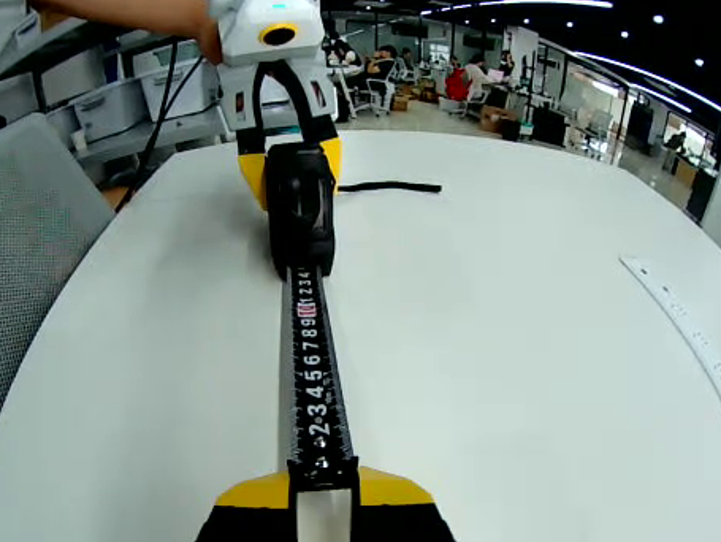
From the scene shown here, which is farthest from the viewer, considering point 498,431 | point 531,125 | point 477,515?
point 531,125

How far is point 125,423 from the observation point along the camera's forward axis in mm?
131

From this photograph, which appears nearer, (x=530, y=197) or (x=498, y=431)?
(x=498, y=431)

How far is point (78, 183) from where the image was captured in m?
0.287

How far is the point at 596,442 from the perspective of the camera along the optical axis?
135mm

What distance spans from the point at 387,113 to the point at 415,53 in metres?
1.729

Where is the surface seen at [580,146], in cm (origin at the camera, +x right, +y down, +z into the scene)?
(350.4, -207.7, 424.1)

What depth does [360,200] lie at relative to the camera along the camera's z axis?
339 millimetres

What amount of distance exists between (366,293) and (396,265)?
41 millimetres

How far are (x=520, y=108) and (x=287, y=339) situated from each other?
518.7 centimetres

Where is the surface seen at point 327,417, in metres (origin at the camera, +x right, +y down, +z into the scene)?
(-0.013, 0.061, 0.130)

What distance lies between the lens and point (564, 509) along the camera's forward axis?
0.107 meters

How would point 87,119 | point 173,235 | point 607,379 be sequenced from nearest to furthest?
point 607,379 < point 173,235 < point 87,119

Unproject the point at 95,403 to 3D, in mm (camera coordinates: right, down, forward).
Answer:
(-152, 72, 138)

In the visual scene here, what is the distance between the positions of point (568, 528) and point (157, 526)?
0.620 ft

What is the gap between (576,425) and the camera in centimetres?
14.5

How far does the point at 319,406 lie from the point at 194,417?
0.068 metres

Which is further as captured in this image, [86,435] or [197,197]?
[197,197]

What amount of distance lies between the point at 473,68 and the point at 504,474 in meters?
5.465

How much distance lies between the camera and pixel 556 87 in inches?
170.66

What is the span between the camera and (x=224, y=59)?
0.214 meters

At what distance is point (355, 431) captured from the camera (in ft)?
0.471
